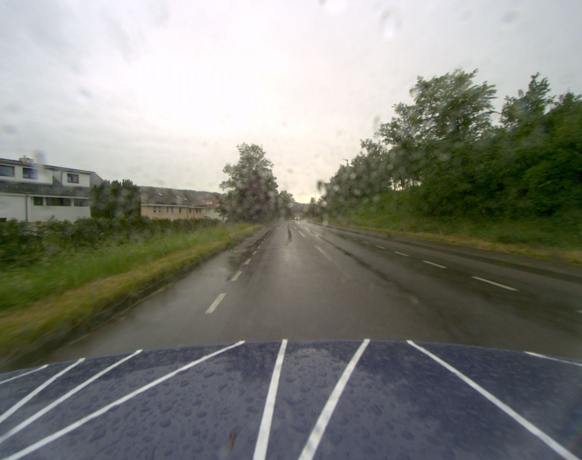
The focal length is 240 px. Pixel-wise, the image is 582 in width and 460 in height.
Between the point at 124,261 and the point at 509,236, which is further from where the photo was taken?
the point at 509,236

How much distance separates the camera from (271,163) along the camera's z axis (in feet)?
145

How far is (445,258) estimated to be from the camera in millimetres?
8698

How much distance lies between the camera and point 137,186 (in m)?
27.2

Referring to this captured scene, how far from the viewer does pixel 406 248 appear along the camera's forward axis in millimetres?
11444

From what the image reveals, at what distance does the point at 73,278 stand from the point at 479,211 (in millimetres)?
14827

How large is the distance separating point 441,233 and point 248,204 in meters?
25.9

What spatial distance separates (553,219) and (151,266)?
534 inches

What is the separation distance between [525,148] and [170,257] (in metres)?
14.6

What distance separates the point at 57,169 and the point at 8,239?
1293 inches

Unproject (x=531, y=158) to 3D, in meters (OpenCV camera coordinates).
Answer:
(9.59, -2.87, 9.83)

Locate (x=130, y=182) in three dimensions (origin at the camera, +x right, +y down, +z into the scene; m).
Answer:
(-18.45, -5.44, 27.17)

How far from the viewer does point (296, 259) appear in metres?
9.12

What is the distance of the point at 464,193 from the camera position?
514 inches

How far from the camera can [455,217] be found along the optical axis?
12.8 meters

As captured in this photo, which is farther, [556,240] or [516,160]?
[516,160]

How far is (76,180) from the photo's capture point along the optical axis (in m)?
29.7

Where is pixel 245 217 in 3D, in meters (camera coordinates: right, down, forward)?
(-6.54, -1.76, 33.92)

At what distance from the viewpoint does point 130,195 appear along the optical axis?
85.1ft

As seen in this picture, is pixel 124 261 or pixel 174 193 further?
pixel 174 193

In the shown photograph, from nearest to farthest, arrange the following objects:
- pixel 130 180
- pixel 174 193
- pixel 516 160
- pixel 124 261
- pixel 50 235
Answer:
pixel 124 261 → pixel 50 235 → pixel 516 160 → pixel 130 180 → pixel 174 193

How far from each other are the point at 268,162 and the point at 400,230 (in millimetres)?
32515

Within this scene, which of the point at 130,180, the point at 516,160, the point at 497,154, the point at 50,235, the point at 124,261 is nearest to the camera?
the point at 124,261
